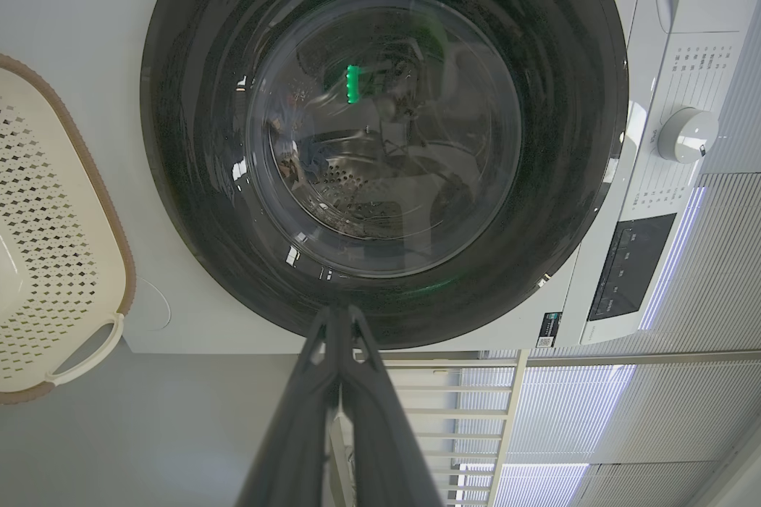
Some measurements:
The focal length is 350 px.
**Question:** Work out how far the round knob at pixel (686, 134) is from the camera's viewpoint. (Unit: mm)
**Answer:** 310 mm.

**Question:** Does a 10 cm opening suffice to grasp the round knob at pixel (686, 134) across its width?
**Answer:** Yes.

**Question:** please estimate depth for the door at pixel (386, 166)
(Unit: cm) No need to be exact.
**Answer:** 41 cm.

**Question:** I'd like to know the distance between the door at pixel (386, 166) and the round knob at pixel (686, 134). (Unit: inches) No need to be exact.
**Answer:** 11 in.

